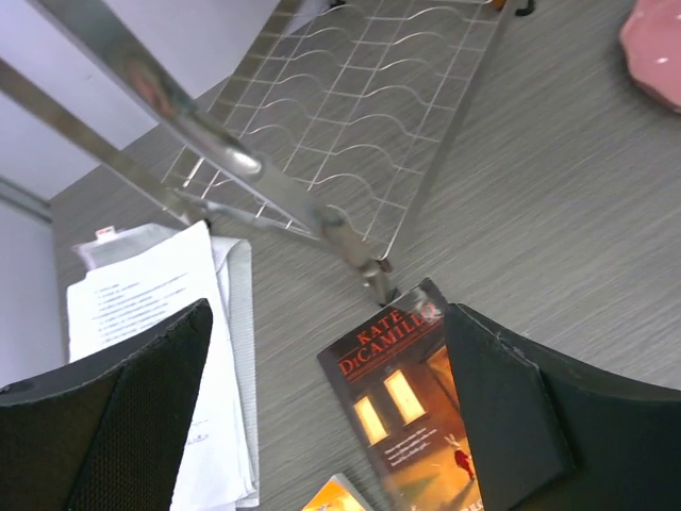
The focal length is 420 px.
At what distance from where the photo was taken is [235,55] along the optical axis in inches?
23.88

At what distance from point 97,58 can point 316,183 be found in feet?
1.04

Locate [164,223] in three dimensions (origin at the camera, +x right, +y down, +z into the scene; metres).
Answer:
(-0.231, -0.045, 0.542)

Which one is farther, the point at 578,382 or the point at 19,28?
the point at 19,28

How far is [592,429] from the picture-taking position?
67 mm

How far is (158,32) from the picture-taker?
0.54 metres

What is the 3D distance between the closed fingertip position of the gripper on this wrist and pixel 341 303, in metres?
0.27

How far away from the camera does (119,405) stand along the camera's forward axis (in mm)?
83

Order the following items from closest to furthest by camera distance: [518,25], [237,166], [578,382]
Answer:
1. [578,382]
2. [237,166]
3. [518,25]

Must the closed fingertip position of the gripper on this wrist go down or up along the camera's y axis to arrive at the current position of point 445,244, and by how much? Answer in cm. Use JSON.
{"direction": "up", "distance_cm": 3.1}

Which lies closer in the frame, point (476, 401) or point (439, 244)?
point (476, 401)

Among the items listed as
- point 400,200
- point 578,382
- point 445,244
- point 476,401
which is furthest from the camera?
point 400,200

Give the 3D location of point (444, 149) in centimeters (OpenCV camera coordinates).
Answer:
(10.7, -11.2, 43.4)

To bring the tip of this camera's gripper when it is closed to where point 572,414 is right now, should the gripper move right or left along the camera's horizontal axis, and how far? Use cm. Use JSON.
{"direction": "right", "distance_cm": 4.4}

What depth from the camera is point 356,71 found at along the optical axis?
52.5 centimetres

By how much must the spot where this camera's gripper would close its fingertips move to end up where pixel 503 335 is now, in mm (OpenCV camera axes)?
(46, 2, -41)

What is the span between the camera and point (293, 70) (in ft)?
1.83

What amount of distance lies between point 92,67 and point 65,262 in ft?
0.87

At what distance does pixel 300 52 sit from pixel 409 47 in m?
0.15

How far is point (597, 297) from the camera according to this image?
33.8cm

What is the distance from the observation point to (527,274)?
36.4 cm

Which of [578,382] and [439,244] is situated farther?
[439,244]

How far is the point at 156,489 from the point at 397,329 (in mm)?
280

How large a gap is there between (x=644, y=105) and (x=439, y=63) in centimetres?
21.4

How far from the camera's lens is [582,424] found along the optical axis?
0.07m

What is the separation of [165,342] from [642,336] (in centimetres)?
34.9

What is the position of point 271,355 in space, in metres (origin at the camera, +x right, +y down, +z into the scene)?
(-0.069, 0.097, 0.416)
